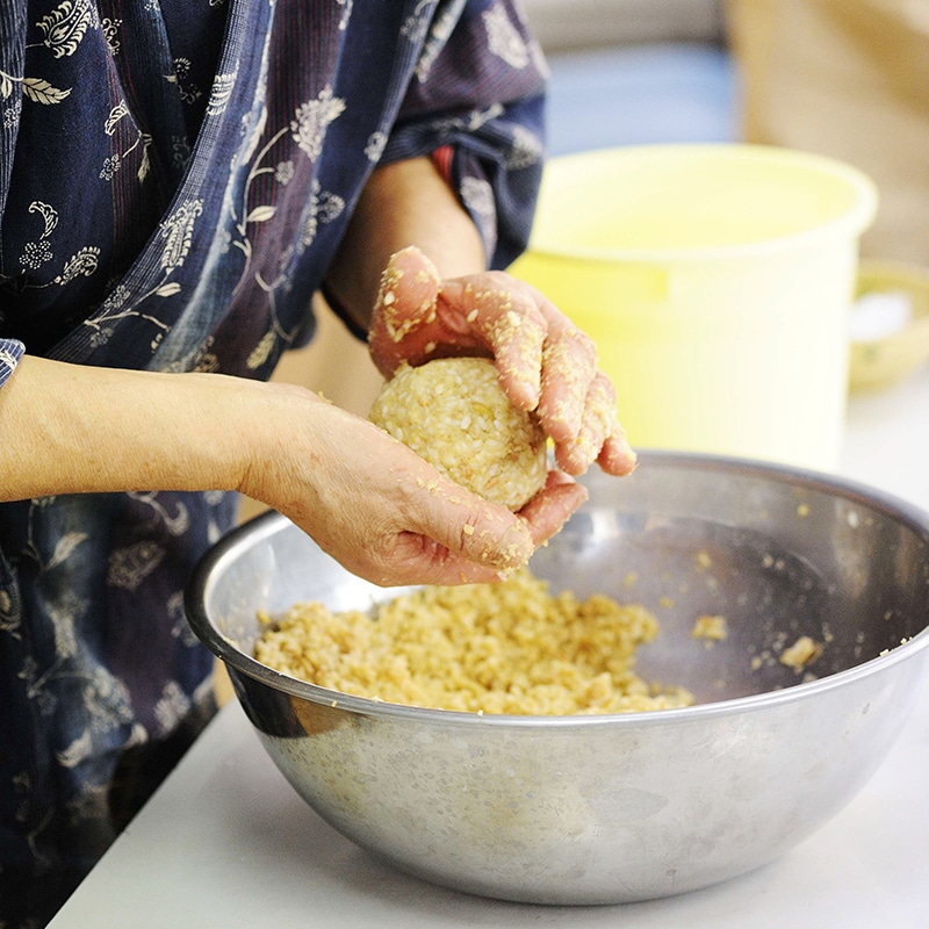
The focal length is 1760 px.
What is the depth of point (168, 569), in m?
1.333
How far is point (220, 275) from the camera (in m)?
1.188
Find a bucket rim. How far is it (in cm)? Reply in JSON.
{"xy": [725, 251], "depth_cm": 143.0}
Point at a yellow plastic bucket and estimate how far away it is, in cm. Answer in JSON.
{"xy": [710, 288], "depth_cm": 144.5}
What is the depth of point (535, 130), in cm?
139.9
